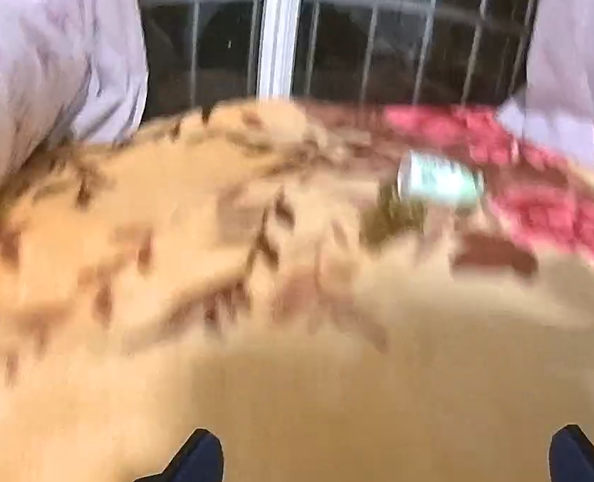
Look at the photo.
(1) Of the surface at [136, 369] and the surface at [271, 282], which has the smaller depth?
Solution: surface at [136, 369]
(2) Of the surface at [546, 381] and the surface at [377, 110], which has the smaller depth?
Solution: surface at [546, 381]
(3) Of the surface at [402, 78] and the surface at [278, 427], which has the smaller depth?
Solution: surface at [278, 427]
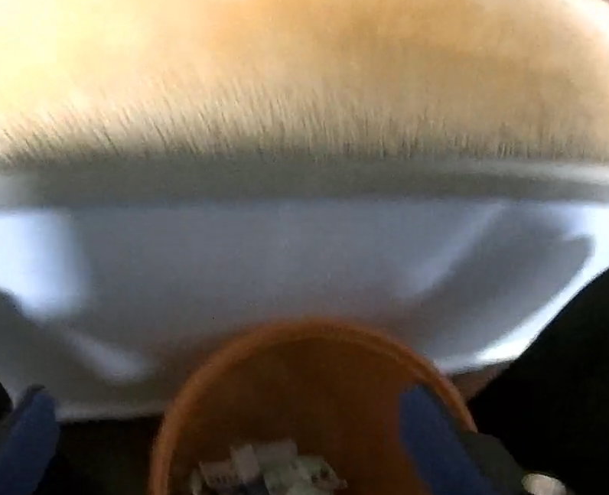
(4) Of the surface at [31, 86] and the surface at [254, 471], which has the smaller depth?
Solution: surface at [31, 86]
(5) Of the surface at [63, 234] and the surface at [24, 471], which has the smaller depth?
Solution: surface at [24, 471]
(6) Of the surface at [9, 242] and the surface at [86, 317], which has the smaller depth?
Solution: surface at [9, 242]
